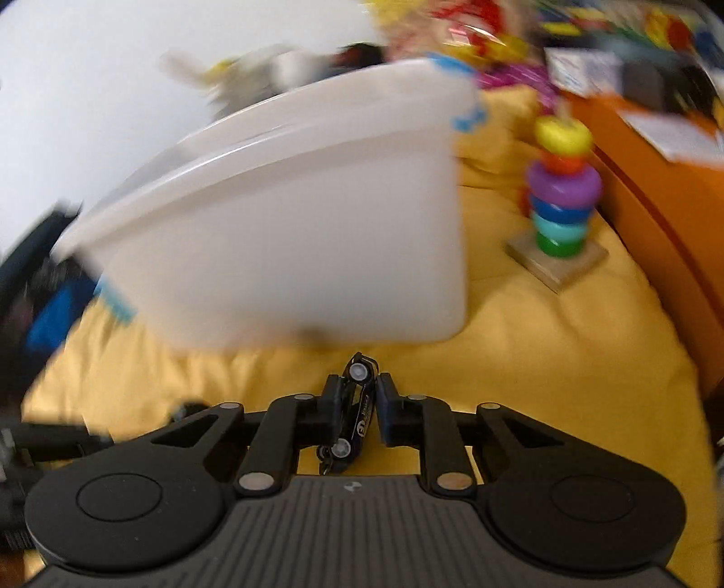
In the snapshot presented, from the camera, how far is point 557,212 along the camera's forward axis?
0.182 metres

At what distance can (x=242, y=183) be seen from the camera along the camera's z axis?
12.9 cm

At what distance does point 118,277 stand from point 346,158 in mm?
182

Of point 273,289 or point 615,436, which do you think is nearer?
point 615,436

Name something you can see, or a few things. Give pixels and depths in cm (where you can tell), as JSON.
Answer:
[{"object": "bin", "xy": [295, 234], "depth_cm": 15.1}, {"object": "ring-stacker toy", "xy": [564, 199]}, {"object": "black toy car", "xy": [353, 413], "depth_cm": 12.7}]

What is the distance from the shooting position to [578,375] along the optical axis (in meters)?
0.147

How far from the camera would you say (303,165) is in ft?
0.397

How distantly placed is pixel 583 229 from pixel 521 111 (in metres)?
0.134

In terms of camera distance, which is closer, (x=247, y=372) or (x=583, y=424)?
(x=583, y=424)

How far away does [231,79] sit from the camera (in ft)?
1.495

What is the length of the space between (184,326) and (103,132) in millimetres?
894

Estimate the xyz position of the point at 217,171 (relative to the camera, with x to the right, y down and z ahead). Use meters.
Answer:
(-0.055, -0.052, 0.116)

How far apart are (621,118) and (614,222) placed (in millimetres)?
92

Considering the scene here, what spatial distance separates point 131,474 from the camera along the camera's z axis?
0.049 metres

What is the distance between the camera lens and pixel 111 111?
61.3 cm

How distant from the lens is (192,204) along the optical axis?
0.453ft

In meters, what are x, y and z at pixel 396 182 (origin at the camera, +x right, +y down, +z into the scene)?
(0.015, -0.048, 0.125)

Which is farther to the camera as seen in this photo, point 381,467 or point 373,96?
point 373,96
